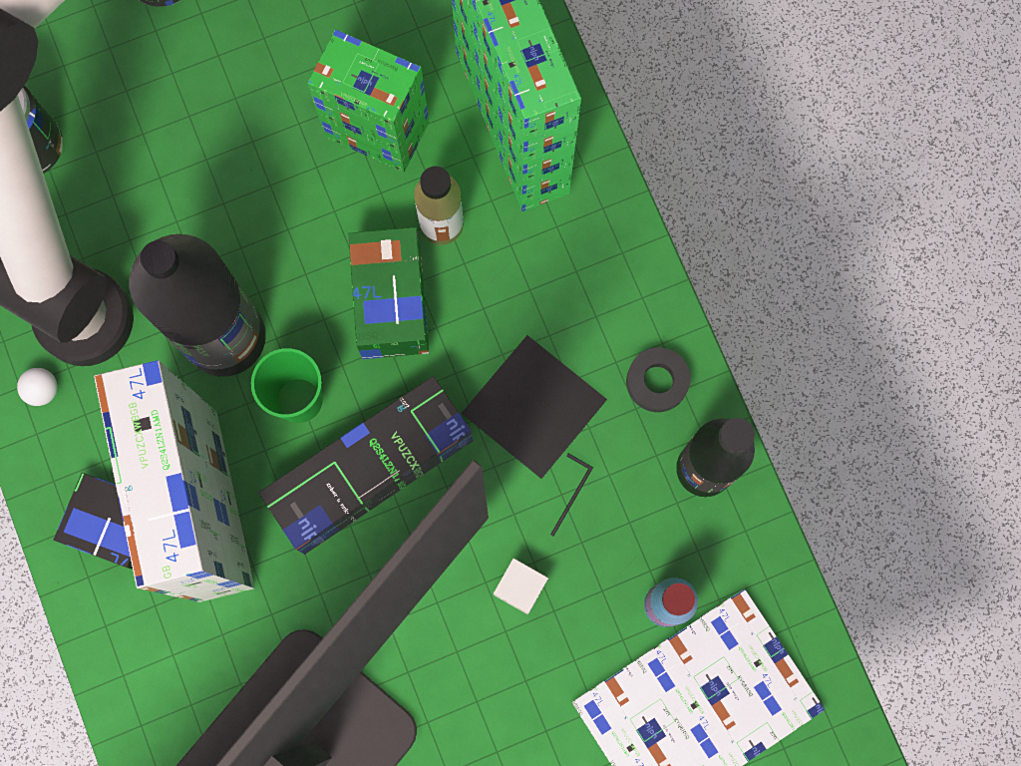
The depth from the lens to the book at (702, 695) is 152 cm.
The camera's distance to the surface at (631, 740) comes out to 151 cm.
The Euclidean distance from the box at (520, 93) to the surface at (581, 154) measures 29 cm.
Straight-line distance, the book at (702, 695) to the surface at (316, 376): 50 cm.
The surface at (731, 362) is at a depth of 228 cm.
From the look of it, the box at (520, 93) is 136 cm from the camera.
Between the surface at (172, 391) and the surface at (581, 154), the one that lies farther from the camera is the surface at (581, 154).
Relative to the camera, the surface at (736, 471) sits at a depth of 142 cm.
